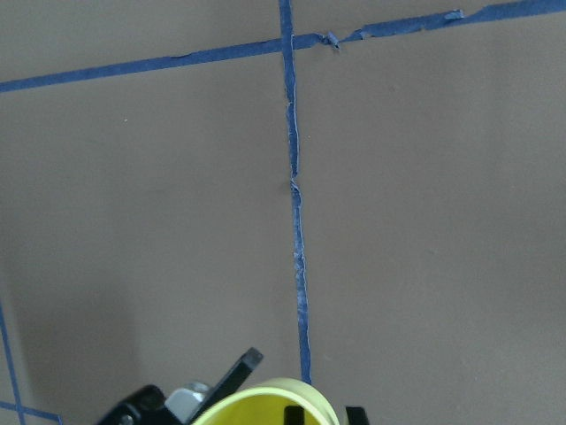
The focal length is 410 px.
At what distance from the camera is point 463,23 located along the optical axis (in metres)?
0.276

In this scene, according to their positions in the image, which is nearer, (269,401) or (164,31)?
(269,401)

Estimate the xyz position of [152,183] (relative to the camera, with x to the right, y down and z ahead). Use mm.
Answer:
(-125, -26, 390)

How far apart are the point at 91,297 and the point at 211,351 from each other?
15.1cm

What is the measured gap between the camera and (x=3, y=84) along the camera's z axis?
1.407 ft

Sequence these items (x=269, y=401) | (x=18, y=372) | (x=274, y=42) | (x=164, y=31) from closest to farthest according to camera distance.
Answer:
(x=269, y=401) < (x=274, y=42) < (x=164, y=31) < (x=18, y=372)

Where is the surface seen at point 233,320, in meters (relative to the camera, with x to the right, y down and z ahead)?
(-0.048, 0.104, 0.388)

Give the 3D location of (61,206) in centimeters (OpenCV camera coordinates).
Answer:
(-23.7, -0.5, 43.6)

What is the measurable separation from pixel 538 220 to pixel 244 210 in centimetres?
22.6

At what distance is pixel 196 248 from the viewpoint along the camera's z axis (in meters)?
0.387

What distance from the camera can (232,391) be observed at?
193mm

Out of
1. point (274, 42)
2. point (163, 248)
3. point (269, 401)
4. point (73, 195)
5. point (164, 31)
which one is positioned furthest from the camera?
point (73, 195)

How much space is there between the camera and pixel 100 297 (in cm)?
44.2

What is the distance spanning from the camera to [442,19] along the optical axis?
0.918 ft

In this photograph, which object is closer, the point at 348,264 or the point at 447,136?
the point at 447,136

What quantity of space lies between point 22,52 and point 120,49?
0.124 meters

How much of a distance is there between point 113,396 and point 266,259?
264 millimetres

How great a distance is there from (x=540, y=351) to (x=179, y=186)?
32.3cm

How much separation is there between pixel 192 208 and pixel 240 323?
117 mm

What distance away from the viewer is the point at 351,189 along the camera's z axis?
0.325 metres

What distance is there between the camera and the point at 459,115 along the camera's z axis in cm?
28.8

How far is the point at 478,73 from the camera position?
0.279 metres

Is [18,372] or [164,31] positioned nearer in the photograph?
[164,31]
